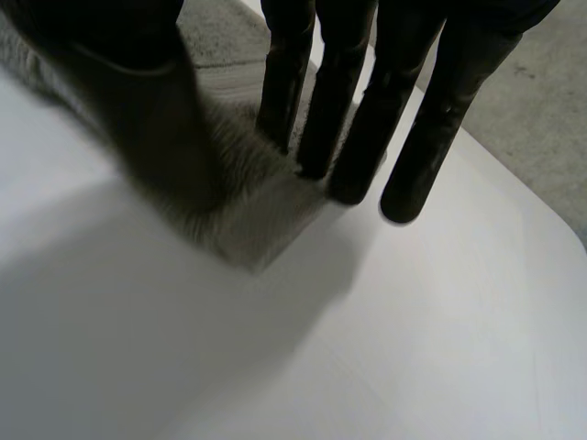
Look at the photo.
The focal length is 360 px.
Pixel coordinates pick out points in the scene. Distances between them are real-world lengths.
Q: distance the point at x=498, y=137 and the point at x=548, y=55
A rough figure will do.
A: About 5 inches.
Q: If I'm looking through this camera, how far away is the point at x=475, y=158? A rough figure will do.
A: About 21 inches.
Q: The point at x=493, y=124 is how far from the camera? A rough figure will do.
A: About 22 inches.
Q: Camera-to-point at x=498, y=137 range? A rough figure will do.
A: About 22 inches.
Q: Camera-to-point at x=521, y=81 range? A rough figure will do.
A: About 20 inches.
